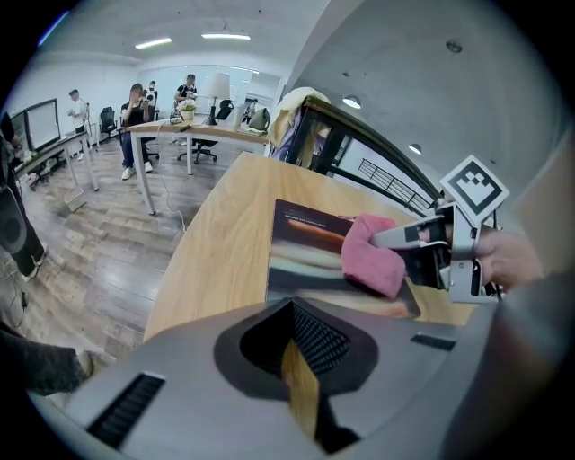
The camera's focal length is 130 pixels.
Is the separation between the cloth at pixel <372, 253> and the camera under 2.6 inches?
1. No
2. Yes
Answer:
1
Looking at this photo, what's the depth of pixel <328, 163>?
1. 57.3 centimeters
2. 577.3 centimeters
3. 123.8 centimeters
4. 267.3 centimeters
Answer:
1
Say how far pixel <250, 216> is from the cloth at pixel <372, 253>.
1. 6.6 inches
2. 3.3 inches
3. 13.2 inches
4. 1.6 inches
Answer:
1
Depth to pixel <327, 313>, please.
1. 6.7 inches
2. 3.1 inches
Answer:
2
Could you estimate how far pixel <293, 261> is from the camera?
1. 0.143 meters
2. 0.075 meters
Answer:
1
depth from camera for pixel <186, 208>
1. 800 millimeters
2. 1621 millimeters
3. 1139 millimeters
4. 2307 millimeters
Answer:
3
